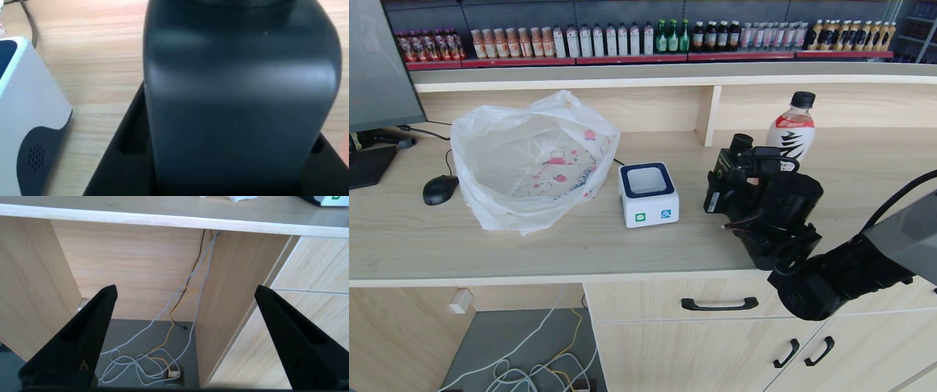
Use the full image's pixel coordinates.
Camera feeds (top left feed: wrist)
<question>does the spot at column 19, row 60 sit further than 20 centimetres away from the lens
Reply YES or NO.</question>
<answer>NO.</answer>
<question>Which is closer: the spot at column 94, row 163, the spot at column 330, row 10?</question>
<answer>The spot at column 94, row 163.</answer>
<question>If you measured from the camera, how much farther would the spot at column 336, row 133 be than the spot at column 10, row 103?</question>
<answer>2.8 centimetres.</answer>
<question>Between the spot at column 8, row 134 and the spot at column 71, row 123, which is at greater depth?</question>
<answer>The spot at column 71, row 123.</answer>
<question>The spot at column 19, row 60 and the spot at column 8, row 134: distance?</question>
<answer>4.2 centimetres.</answer>
